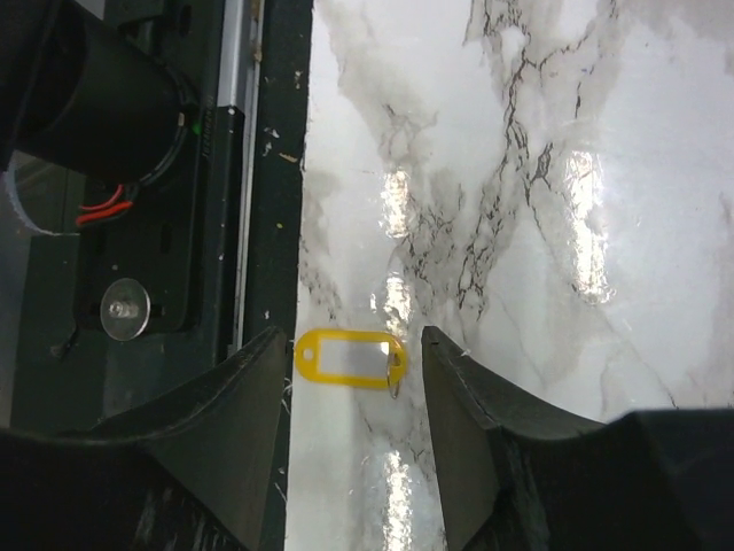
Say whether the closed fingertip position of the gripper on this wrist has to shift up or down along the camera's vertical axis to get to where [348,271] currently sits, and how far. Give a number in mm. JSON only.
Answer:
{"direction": "up", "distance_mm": 22}

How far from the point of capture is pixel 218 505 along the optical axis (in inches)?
3.24

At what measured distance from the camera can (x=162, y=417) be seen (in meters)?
0.08

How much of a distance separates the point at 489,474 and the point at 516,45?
172 mm

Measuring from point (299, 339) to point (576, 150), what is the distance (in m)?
0.13

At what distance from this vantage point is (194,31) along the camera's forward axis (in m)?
0.22

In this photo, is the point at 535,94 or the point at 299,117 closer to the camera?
the point at 535,94

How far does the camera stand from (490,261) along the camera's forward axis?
0.570 feet

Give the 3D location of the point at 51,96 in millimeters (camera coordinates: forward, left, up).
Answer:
(160, 115, 65)

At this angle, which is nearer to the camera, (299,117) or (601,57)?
(601,57)

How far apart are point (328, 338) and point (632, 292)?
116mm

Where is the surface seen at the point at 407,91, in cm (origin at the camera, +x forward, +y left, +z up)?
(19.2, -1.6, 8.0)

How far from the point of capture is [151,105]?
0.635 ft

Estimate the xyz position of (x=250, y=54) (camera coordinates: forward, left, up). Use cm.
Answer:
(23.1, 6.2, 11.5)

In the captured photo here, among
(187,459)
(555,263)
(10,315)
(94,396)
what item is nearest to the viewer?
(187,459)

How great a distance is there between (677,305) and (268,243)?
6.78 inches

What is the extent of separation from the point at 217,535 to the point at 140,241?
172 millimetres

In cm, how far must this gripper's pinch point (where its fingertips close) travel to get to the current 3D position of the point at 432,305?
4.4

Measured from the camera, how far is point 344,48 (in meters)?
0.20

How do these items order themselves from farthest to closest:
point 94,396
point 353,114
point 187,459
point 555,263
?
point 94,396
point 353,114
point 555,263
point 187,459

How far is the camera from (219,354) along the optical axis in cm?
21.0

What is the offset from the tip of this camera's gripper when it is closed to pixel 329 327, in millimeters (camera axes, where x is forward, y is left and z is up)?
(42, 11, -1)

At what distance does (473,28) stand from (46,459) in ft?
0.66

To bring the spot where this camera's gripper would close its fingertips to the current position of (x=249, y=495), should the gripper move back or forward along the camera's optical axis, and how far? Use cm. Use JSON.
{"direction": "back", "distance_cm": 4.6}

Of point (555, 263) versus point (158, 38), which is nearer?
point (555, 263)

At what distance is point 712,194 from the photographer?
0.15 metres

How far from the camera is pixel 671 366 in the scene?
15.1cm
